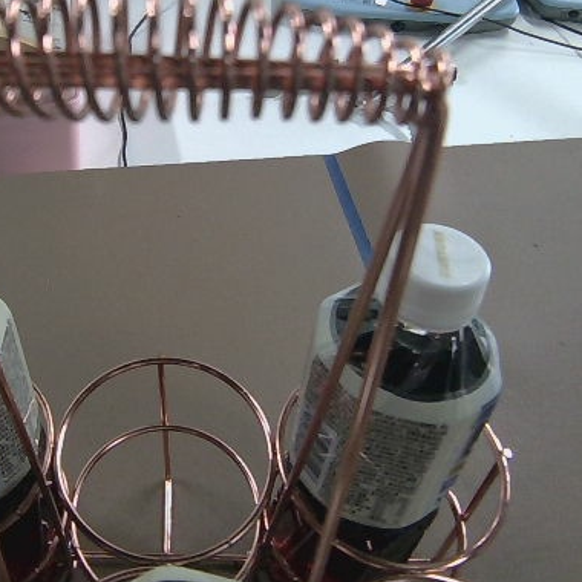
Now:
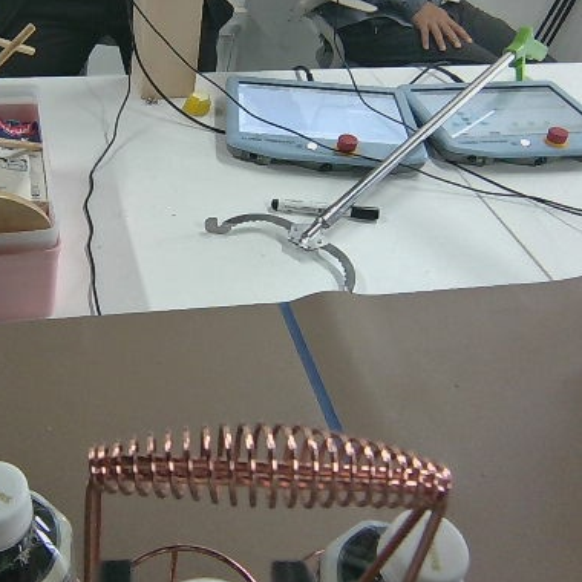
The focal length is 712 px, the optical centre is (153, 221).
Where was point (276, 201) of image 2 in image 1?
hidden
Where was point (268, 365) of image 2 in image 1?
[306, 219]
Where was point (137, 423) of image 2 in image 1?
[147, 277]
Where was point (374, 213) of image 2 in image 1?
hidden
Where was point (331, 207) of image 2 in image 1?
hidden
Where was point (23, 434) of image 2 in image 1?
[20, 286]
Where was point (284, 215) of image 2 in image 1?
hidden
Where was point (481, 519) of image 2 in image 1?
[554, 391]
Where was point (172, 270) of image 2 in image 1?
[212, 135]
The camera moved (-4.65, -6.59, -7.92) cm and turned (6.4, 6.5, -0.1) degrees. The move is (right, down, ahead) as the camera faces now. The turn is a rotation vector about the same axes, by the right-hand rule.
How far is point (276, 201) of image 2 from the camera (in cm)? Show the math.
Match in image 1: hidden, so can't triangulate
Estimated depth ~ 96.8 cm
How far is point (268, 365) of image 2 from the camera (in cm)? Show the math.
Match in image 1: (306, 219)
Lens distortion: small
With the camera's turn undone = (306, 219) rotated by (-6.4, -6.5, 0.1) degrees = (224, 298)
Disparity in y = 298 - 365 = -67 px
Pixels from centre = 298 - 221 = 77 px
Depth = (focal length * move down - pixels from centre * move ahead) / disparity = (712 * (-6.59) - 77 * (-7.92)) / (-67) = (-4692.08 - (-609.84)) / (-67) = -4082.24 / (-67) = 60.9 cm
